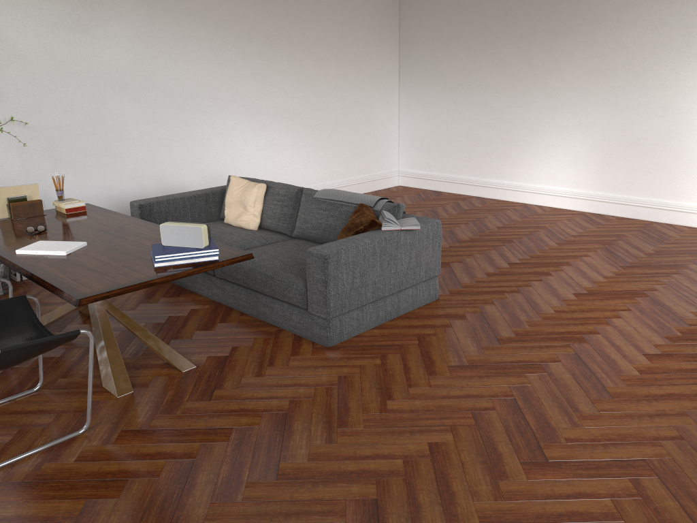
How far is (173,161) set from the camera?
6.78 meters

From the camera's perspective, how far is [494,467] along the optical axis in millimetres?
2752

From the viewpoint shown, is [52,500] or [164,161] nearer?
[52,500]

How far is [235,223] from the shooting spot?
558 centimetres

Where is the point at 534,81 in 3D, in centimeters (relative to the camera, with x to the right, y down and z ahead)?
(237, -246, 770)

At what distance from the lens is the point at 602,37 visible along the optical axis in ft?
23.0

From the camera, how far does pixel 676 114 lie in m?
6.65

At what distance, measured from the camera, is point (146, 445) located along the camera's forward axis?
9.74 ft

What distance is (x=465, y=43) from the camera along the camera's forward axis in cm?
826

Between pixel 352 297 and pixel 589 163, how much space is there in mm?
4754

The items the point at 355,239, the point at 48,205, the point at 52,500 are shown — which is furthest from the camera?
the point at 48,205

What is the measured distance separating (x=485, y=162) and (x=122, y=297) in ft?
17.9

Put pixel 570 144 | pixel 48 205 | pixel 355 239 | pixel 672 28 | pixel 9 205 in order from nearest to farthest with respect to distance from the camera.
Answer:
pixel 355 239
pixel 9 205
pixel 48 205
pixel 672 28
pixel 570 144

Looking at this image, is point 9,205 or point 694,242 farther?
point 694,242

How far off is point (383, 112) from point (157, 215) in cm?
460

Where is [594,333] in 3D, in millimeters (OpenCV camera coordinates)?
(1682, 401, 4125)

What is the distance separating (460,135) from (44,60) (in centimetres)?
538

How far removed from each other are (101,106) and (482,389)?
15.8 ft

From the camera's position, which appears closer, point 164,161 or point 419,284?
point 419,284

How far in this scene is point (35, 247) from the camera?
359cm

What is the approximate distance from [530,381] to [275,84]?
17.7ft

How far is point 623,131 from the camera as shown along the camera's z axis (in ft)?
23.3

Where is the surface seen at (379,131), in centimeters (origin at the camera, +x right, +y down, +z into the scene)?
(47, -216, 911)
